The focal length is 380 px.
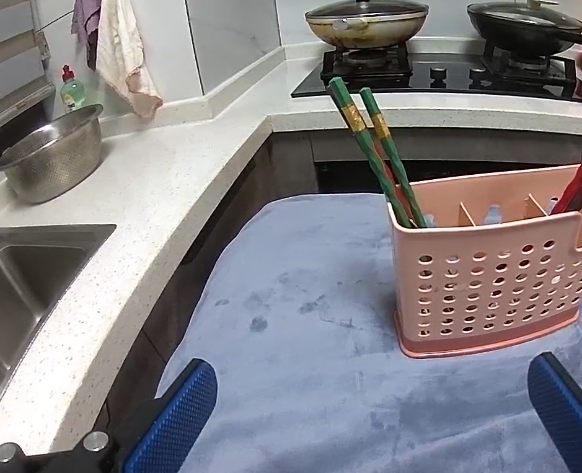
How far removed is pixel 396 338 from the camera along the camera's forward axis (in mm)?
338

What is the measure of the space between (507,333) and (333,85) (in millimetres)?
256

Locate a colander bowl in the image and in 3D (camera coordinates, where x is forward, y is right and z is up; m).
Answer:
[52, 159], at (0.625, -0.470, 0.146)

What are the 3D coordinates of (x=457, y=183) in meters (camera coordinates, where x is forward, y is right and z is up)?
(0.276, 0.129, 0.042)

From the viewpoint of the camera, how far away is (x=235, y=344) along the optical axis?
1.225 feet

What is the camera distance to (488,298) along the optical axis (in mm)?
265

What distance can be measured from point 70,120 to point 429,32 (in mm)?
1085

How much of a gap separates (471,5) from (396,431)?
1048mm

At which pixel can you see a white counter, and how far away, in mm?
[170, 190], 565 mm

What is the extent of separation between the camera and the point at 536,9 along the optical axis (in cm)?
69.2

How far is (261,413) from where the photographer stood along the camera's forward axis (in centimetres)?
30.2

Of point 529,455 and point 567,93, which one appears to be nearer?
point 529,455

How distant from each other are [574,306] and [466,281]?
5.65 inches

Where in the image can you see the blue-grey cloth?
(369, 463)

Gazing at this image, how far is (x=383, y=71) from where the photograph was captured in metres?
0.877

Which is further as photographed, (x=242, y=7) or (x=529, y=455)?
(x=242, y=7)

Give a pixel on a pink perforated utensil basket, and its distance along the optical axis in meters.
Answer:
[492,277], 0.251 meters

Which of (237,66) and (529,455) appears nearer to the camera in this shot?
(529,455)

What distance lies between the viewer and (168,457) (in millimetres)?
82

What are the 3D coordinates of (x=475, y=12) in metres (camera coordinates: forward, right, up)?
(0.774, 0.441, 0.588)

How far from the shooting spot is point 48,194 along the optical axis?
0.660 meters
